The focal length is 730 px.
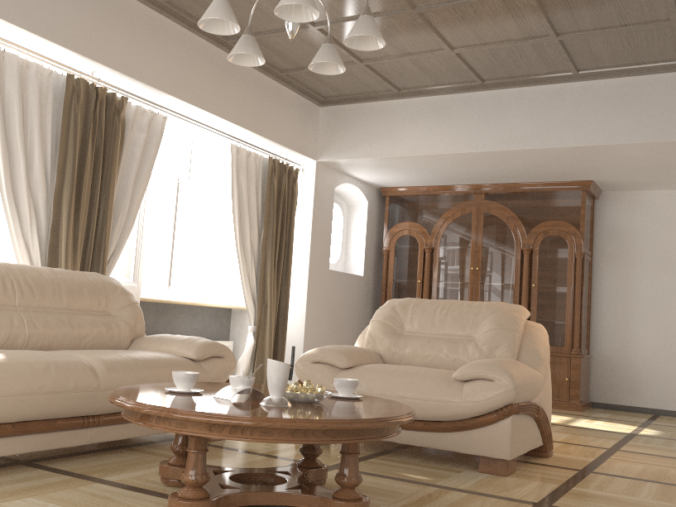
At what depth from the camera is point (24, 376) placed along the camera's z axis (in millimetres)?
2926

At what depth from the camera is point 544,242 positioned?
7634 millimetres

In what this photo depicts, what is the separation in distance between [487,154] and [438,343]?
108 inches

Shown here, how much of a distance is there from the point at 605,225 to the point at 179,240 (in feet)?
14.7

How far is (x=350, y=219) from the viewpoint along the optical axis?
8.48 m

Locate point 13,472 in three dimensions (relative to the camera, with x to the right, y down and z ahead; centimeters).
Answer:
(-132, 90, 297)

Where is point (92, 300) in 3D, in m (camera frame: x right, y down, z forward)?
(-1.36, 0.26, 4.04)

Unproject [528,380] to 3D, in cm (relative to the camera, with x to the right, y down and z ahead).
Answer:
(100, 67, 388)

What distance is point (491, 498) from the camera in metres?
3.15

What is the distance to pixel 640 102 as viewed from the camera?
5965 mm

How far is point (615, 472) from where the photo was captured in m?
3.99

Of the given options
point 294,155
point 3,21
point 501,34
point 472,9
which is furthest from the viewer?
point 294,155

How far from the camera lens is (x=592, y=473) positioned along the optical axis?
3.91 metres

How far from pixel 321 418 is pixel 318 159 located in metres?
5.22

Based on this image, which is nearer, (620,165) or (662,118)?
(662,118)

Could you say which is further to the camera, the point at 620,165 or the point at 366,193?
the point at 366,193

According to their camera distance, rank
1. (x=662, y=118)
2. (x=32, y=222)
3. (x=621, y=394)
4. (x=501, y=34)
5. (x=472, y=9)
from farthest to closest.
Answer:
1. (x=621, y=394)
2. (x=662, y=118)
3. (x=501, y=34)
4. (x=472, y=9)
5. (x=32, y=222)

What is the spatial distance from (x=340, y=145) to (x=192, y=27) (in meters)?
2.13

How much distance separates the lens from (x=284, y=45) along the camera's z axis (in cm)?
593

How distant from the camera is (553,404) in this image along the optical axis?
7.33 m

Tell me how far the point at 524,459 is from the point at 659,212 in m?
4.44

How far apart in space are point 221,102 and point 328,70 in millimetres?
2857

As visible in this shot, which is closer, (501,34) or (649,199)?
(501,34)
